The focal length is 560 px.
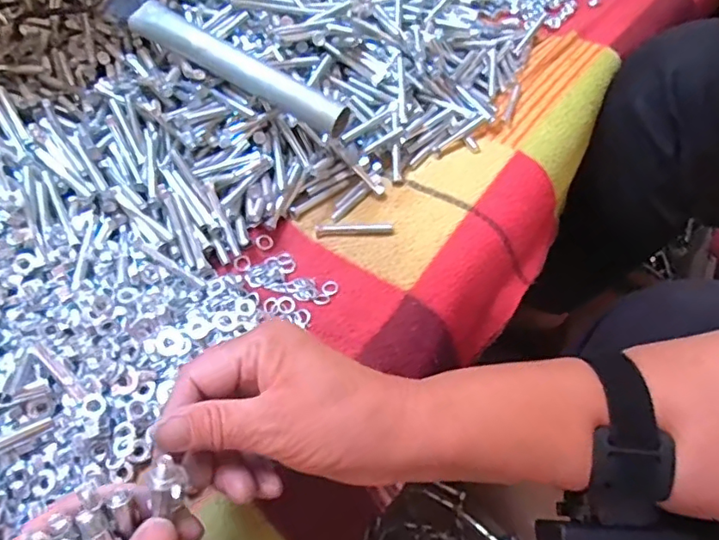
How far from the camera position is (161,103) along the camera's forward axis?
43.4cm

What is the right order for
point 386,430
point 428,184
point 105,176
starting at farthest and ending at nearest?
point 428,184 > point 105,176 > point 386,430

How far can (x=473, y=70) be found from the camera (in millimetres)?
532

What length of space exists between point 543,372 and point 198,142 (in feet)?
0.97

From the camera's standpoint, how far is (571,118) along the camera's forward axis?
1.696ft

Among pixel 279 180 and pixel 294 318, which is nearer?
pixel 294 318

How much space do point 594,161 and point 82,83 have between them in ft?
1.59

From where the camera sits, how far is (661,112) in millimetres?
498

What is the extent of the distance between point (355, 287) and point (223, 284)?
9.2 centimetres

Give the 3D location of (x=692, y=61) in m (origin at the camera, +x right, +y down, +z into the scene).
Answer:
(0.281, -0.176, 0.476)

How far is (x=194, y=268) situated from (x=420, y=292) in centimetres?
15.9

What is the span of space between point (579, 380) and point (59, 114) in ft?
1.35

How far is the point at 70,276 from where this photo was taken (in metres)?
0.36

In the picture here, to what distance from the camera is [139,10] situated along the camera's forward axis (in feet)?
1.41

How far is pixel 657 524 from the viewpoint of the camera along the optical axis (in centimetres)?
27.3

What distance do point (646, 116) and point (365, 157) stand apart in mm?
262

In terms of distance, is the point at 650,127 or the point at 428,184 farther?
the point at 650,127

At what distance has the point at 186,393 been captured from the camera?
269 millimetres

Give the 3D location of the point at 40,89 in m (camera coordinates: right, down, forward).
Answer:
(-0.253, -0.143, 0.449)

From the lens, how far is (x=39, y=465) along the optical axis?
1.044ft

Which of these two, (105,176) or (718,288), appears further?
(105,176)

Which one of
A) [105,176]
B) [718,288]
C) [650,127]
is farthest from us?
[650,127]

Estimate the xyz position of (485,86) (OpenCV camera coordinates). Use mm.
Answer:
(119, -173, 533)
